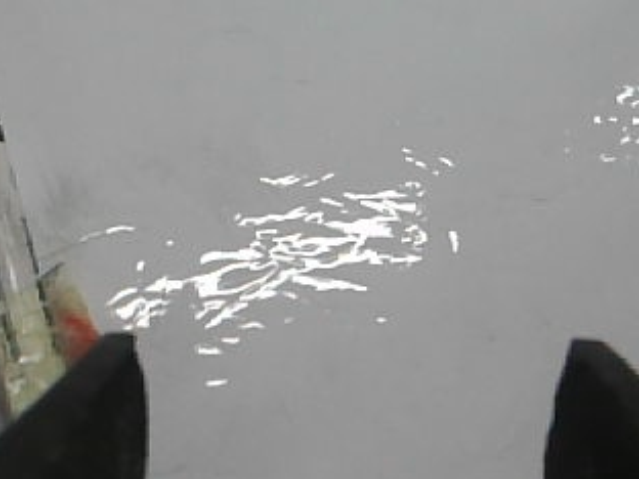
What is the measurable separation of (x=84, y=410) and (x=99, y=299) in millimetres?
201

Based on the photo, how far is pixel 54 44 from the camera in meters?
0.290

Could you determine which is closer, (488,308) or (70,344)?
(70,344)

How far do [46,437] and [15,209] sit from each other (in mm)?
206

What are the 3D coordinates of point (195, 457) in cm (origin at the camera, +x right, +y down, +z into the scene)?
(-3.5, 6.2, 30.2)

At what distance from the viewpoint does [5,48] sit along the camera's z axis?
11.31 inches

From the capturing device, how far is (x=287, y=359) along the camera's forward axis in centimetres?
30.9

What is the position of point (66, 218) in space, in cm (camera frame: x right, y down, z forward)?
(-7.2, -0.6, 29.1)

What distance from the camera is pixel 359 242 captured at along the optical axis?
31.4cm

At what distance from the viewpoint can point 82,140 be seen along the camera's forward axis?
292 mm

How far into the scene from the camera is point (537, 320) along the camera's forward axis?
33.0cm

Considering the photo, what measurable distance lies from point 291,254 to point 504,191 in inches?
2.90

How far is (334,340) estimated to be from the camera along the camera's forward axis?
0.313m

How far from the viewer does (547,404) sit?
0.332 meters

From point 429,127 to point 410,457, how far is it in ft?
0.334

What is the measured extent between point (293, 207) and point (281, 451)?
7.2 centimetres

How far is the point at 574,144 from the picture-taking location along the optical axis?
13.10 inches

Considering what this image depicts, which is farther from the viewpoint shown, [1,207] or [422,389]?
[422,389]

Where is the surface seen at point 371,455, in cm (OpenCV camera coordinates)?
(1.6, 6.5, 31.6)

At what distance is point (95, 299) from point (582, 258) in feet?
0.512

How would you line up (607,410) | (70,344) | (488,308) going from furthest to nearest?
(488,308) > (70,344) > (607,410)

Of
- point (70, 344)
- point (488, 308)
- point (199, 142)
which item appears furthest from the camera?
point (488, 308)

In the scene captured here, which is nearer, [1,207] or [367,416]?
[1,207]
